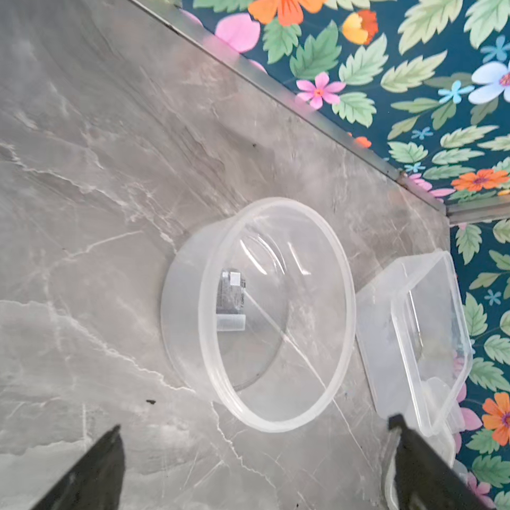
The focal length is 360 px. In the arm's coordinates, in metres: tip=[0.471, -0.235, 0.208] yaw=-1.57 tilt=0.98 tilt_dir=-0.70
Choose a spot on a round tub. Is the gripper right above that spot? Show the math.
Round tub: at (260, 311)
Spot straight below the gripper: (63, 379)
Offset right in the picture ≈ 0.165 m
Offset up in the picture ≈ 0.045 m
Picture right, in the arm's axes = (cos(yaw), sin(yaw)) = (cos(-1.57), sin(-1.57)) = (0.001, -1.000)
Picture up, in the arm's axes = (-sin(yaw), cos(yaw)) = (1.000, 0.001)
Move = offset right * picture right + offset up * picture up = 0.165 * (0.001, -1.000) + 0.045 * (1.000, 0.001) = (0.045, -0.165) m
Goal = tip + move = (0.471, -0.235) + (0.045, -0.165) = (0.516, -0.400) m
Distance to move = sqrt(0.045^2 + (-0.165)^2) = 0.171 m
Lined up (within 0.02 m)? 0.171 >= 0.02, so no
